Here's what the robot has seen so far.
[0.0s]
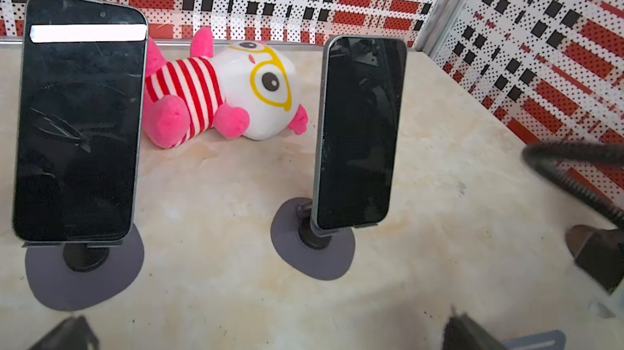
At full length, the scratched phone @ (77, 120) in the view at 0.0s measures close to 14.6cm.
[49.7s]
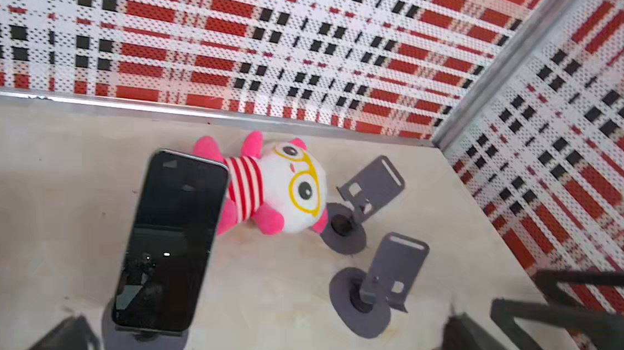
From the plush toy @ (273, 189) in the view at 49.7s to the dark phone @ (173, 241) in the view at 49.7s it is 18.0cm.
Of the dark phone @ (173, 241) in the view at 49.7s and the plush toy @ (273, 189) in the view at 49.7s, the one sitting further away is the plush toy.
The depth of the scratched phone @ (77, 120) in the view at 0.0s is 23.8cm.
